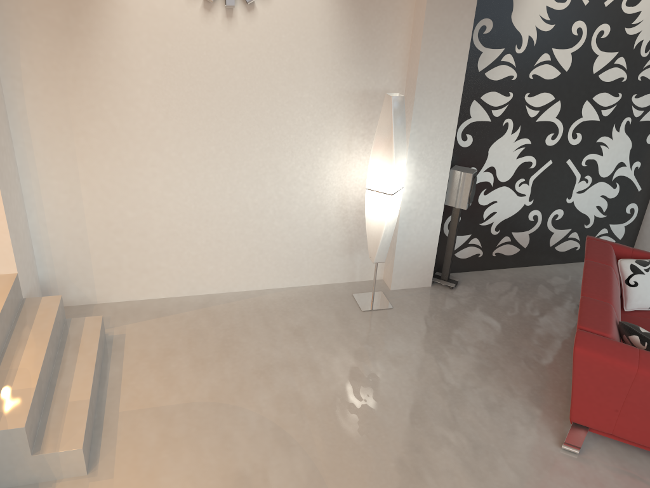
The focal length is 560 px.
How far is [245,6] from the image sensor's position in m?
3.93

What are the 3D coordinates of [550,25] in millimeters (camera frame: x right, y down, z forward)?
(1830, -1773, 4577)

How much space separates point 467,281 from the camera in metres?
5.33

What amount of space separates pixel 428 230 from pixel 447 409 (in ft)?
5.55

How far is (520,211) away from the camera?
5.33 meters

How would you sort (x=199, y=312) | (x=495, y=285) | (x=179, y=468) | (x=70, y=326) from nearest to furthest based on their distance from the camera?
(x=179, y=468), (x=70, y=326), (x=199, y=312), (x=495, y=285)

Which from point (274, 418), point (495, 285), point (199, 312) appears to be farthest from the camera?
point (495, 285)

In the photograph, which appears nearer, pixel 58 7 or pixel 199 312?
pixel 58 7

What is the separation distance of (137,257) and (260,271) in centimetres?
102

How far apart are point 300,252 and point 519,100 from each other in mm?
2284

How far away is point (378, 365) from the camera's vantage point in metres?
4.11

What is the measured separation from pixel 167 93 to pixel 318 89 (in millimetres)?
1117

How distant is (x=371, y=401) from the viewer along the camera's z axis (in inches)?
148

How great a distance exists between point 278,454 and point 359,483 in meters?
0.50

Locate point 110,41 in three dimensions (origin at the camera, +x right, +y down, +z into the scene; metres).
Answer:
(-1.45, -1.37, 3.81)

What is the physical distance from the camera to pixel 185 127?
13.7 ft

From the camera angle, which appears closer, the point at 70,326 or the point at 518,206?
the point at 70,326

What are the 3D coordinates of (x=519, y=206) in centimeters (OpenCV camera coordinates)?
(183, -35, 531)

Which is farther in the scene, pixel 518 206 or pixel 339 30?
pixel 518 206

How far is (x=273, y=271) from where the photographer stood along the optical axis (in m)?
4.93

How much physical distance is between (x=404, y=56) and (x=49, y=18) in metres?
2.51

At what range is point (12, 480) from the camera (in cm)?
299

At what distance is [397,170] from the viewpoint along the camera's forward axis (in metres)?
4.27
